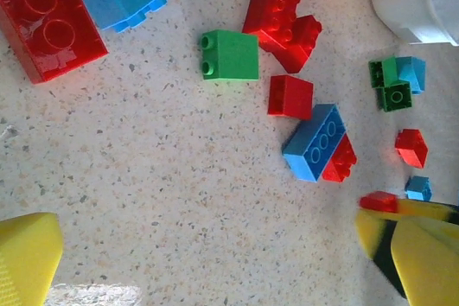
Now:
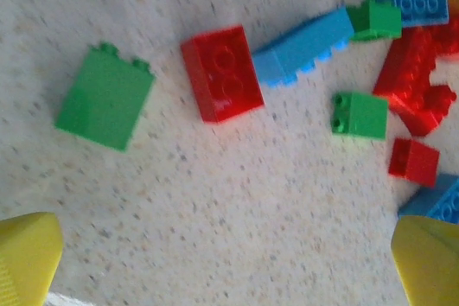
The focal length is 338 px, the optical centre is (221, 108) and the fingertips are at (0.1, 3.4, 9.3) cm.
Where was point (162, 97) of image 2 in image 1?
out of view
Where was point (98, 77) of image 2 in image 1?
out of view
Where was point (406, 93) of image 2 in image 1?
[274, 28]
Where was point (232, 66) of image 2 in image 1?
[53, 6]
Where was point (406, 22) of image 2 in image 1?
out of view
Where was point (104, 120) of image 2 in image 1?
out of view
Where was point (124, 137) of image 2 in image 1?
out of view
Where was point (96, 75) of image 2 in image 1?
out of view
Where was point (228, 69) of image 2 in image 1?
[49, 10]
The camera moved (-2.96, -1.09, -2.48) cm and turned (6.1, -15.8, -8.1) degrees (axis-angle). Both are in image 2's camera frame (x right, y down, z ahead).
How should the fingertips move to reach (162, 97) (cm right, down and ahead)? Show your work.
Match in image 1: out of view, so can't triangulate
Depth ~ 18.9 cm
Right of the camera = (x - centre x) * depth / focal length = (162 - 221) * 18.9 / 338 = -3.3 cm
Down from the camera = (y - centre y) * depth / focal length = (97 - 108) * 18.9 / 338 = -0.6 cm
Offset = (right, down, depth) - fingertips = (-3.3, -0.6, 18.9) - (0.1, 3.4, 9.3) = (-3.4, -4.0, 9.6) cm
Would closing now pinch that exact spot? no
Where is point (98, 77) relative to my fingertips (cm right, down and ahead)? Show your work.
Match in image 1: out of view, so can't triangulate
Depth ~ 14.6 cm
Right of the camera = (x - centre x) * depth / focal length = (98 - 221) * 14.6 / 338 = -5.3 cm
Down from the camera = (y - centre y) * depth / focal length = (77 - 108) * 14.6 / 338 = -1.3 cm
Offset = (right, down, depth) - fingertips = (-5.3, -1.3, 14.6) - (0.1, 3.4, 9.3) = (-5.4, -4.7, 5.3) cm
Would closing now pinch that exact spot? no
